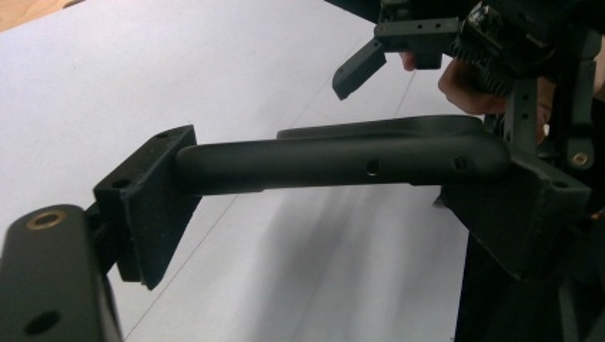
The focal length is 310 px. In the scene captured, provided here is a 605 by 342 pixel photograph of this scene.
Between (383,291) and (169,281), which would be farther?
(383,291)

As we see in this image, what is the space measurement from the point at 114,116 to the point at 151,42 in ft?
0.400

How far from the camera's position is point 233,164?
0.084 meters

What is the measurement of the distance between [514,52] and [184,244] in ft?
0.796

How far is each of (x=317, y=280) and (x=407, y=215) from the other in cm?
11.0

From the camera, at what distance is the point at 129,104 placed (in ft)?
0.970

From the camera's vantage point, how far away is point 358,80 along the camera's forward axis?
214 mm

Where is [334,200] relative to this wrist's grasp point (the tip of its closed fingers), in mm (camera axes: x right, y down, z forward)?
(24, 31, 175)

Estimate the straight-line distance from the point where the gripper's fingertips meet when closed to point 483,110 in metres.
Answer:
0.142

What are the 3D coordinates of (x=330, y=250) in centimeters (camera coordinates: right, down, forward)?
(2.3, 6.4, 25.3)

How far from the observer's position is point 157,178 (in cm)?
8.1

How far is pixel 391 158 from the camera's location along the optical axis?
7.9 centimetres

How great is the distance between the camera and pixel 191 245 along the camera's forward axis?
9.09 inches

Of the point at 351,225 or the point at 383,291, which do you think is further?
the point at 351,225

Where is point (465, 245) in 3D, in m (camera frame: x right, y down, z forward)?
(0.151, 0.069, 0.284)

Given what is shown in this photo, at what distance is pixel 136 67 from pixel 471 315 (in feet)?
1.292

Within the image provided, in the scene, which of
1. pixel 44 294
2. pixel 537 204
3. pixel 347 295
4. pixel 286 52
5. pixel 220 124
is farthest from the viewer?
pixel 286 52

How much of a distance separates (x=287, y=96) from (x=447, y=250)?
22.7 centimetres

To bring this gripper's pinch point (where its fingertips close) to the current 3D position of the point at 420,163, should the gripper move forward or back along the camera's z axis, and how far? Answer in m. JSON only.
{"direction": "back", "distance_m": 0.029}

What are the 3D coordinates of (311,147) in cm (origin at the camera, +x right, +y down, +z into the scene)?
(0.2, -0.6, 8.2)

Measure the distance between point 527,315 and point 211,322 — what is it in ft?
0.828

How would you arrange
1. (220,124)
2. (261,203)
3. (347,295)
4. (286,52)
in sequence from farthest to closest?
(286,52), (220,124), (261,203), (347,295)

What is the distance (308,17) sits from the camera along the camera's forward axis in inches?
18.16

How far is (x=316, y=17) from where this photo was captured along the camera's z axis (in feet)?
1.529

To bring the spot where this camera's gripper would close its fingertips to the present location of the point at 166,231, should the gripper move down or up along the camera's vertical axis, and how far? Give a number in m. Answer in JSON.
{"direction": "down", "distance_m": 0.021}

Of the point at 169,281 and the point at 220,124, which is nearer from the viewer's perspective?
the point at 169,281

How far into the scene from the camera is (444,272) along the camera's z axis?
0.864 ft
